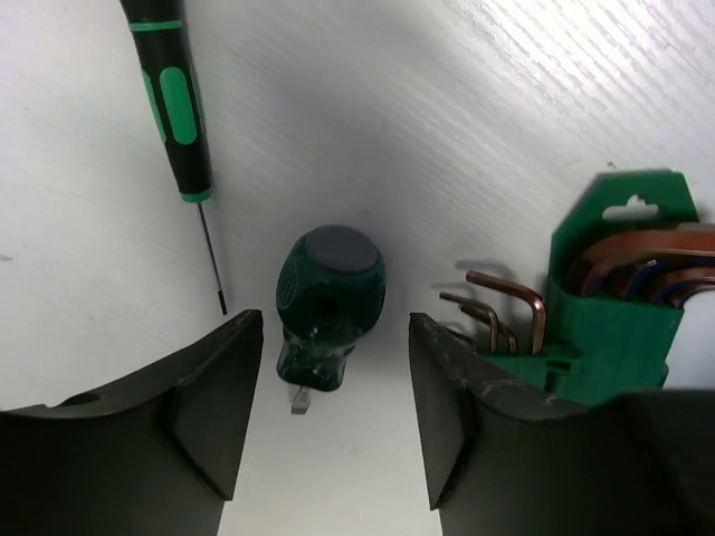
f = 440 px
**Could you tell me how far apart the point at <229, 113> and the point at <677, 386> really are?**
19.0 cm

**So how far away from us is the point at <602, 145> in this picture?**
12.5 cm

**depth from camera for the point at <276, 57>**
12.2 cm

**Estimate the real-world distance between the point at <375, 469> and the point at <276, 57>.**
18.7 cm

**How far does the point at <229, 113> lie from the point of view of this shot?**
13.2 cm

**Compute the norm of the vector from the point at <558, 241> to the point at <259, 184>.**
9.8 cm

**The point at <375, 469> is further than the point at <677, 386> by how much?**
4.9 cm

